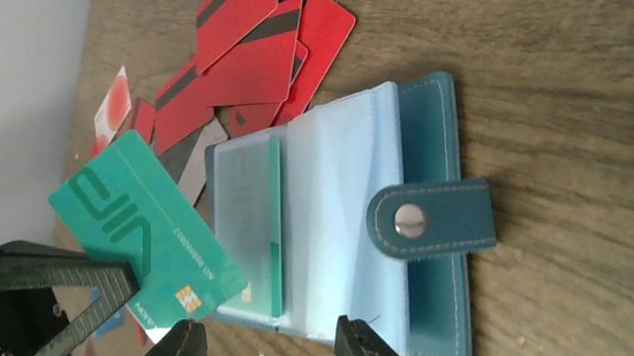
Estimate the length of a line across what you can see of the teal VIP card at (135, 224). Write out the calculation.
Physical size ≈ 8.4 cm
Edge pixels: (89, 163), (204, 315)
Size in pixels = √((204 − 89)² + (315 − 163)²) = 191 px
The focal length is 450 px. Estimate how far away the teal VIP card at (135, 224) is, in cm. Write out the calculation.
Distance = focal length × physical size ÷ size in pixels = 450 × 8.4 ÷ 191 = 19.8 cm
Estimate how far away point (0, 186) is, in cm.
60.4
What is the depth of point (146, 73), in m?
0.387
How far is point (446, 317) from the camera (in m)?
0.150
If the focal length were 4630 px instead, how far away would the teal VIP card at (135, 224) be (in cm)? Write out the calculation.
Distance = focal length × physical size ÷ size in pixels = 4630 × 8.4 ÷ 191 = 203.6 cm
